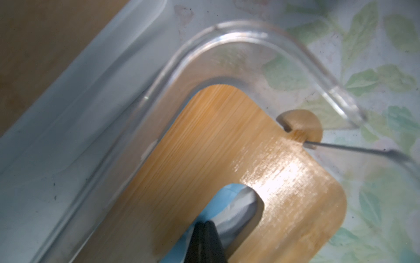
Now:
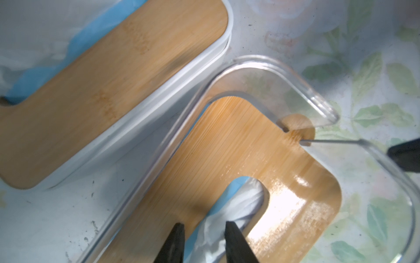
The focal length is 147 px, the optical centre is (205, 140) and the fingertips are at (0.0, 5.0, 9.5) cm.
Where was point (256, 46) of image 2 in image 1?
[224, 8]
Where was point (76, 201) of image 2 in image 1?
[39, 206]
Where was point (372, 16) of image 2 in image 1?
out of view
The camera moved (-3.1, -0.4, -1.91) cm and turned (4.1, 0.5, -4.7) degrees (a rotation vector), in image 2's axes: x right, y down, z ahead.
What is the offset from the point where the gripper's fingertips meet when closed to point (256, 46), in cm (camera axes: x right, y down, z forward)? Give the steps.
Same point in image 1: (224, 8)
Lens distortion: small
Without the rotation = (224, 8) rotated by (-4.1, -0.5, 4.7) degrees = (231, 28)
Shift in x = 231 - 256 = -25 px
Pixels from centre = 231 - 205 = 26 px
Depth = (focal length × move right - pixels from centre × move ahead) / shift = (147 × (-3.1) - 26 × (-1.91)) / (-25) = (-455.7 - (-49.66)) / (-25) = -406.04 / (-25) = 16.2 cm
Right of the camera ≈ 5.7 cm
Down from the camera ≈ -9.7 cm
Offset = (right, down, depth) - fingertips = (5.7, -9.7, 16.2) - (0.0, 5.0, 9.5) = (5.7, -14.7, 6.7) cm
If I closed now, would that point be between the fingertips? no
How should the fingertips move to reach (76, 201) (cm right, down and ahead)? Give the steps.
Same point in image 1: (39, 206)
Lens distortion: small
Without the rotation = (39, 206) rotated by (-4.1, -0.5, 4.7) degrees = (25, 205)
Shift in x = 25 - 76 = -51 px
Pixels from centre = 25 - 205 = -180 px
Depth = (focal length × move right - pixels from centre × move ahead) / shift = (147 × (-3.1) - (-180) × (-1.91)) / (-51) = (-455.7 - 343.8) / (-51) = -799.5 / (-51) = 15.7 cm
Right of the camera ≈ -13.8 cm
Down from the camera ≈ 6.0 cm
Offset = (right, down, depth) - fingertips = (-13.8, 6.0, 15.7) - (0.0, 5.0, 9.5) = (-13.8, 1.0, 6.2) cm
If I closed now, would that point be between the fingertips? no
